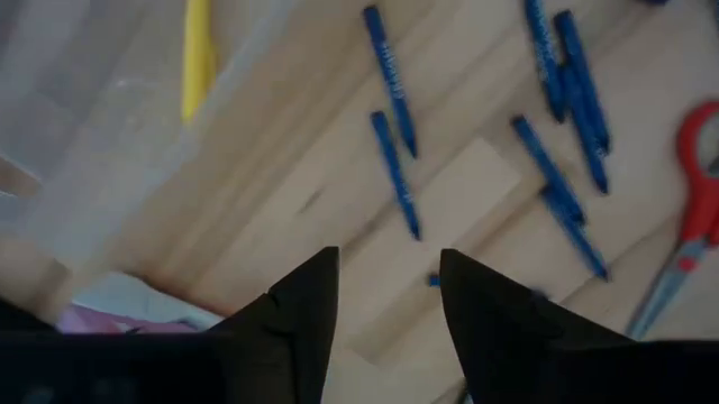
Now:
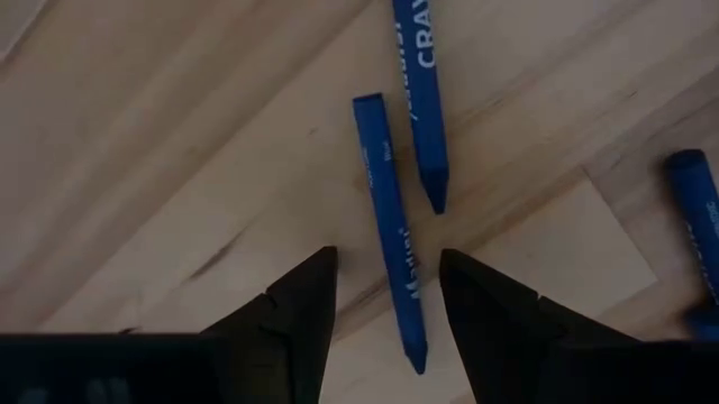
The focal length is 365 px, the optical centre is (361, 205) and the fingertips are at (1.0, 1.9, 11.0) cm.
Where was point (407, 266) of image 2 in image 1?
[402, 187]
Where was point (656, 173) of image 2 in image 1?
[510, 126]
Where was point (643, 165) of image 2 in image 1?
[503, 123]
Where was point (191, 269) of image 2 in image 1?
[301, 209]
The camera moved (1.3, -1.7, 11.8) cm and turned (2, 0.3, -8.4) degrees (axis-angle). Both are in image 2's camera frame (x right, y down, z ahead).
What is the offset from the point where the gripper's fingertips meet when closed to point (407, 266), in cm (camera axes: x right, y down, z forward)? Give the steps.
Same point in image 1: (402, 187)
Lens distortion: small
Without the rotation = (402, 187) rotated by (-2, -0.3, 8.4) degrees = (401, 206)
Parallax in y = 206 − 266 = -60 px
Pixels from centre = 206 − 205 = 1 px
Depth = (focal length × move down − pixels from centre × move ahead) / parallax = (365 × (-1.7) − 1 × 11.8) / (-60) = (-620.5 − 11.8) / (-60) = -632.3 / (-60) = 10.5 cm
Right of the camera = (x − centre x) × depth / focal length = (407 − 361) × 10.5 / 365 = 1.3 cm
Down from the camera = (y − centre y) × depth / focal length = (266 − 205) × 10.5 / 365 = 1.8 cm
From the fingertips = (right, down, depth) − fingertips = (1.3, 1.8, 10.5) − (1.0, 1.9, 11.0) = (0.3, -0.1, -0.5) cm
Between the fingers? yes
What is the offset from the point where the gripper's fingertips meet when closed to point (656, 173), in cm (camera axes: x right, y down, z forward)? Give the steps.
Same point in image 1: (510, 126)
Lens distortion: small
Without the rotation = (510, 126) rotated by (-2, -0.3, 8.4) degrees = (516, 162)
Parallax in x = 516 − 656 = -140 px
Pixels from centre = 516 − 361 = 155 px
Depth = (focal length × move right − pixels from centre × move ahead) / parallax = (365 × 1.3 − 155 × 11.8) / (-140) = (474.5 − 1829) / (-140) = -1354.5 / (-140) = 9.7 cm
Right of the camera ≈ 8.0 cm
Down from the camera ≈ -0.9 cm
From the fingertips = (right, down, depth) − fingertips = (8.0, -0.9, 9.7) − (1.0, 1.9, 11.0) = (7.0, -2.8, -1.3) cm
Between the fingers? no
